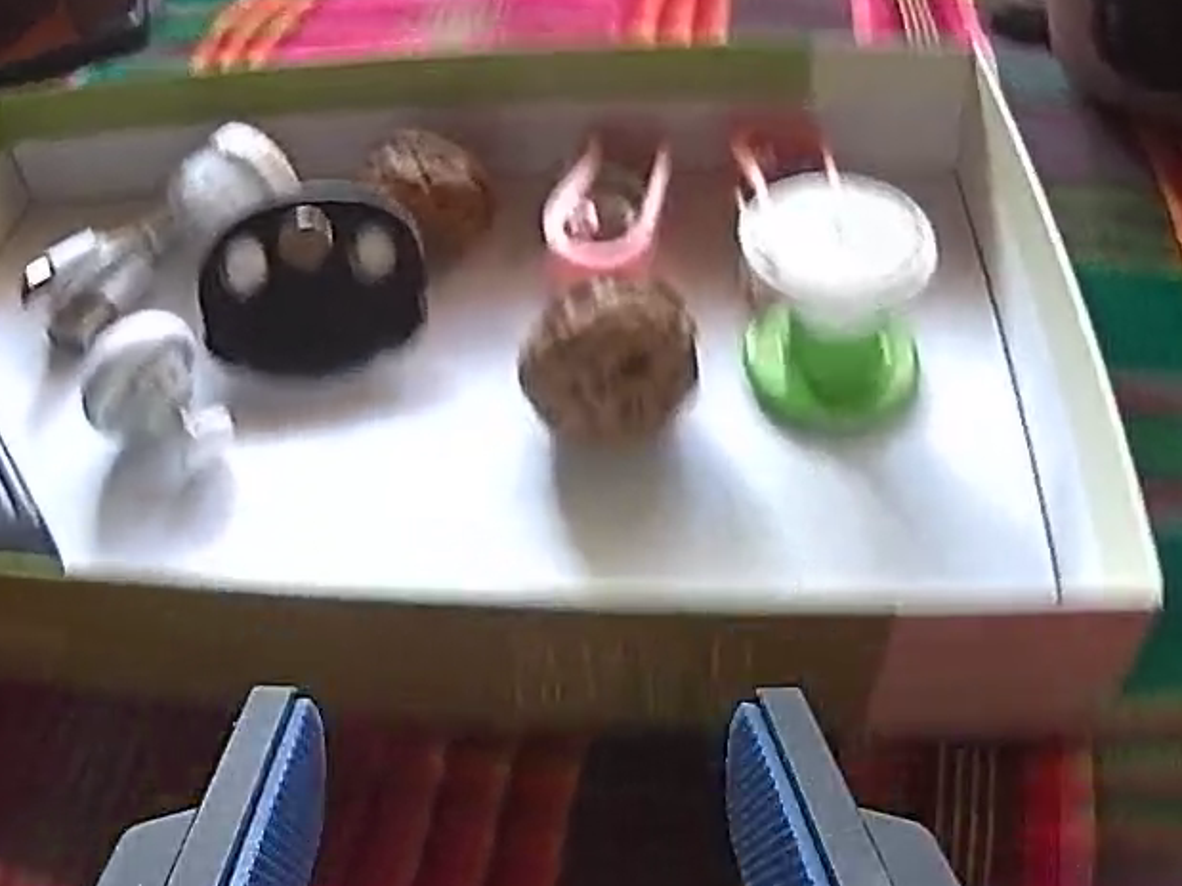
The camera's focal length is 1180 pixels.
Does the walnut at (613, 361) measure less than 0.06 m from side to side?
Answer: yes
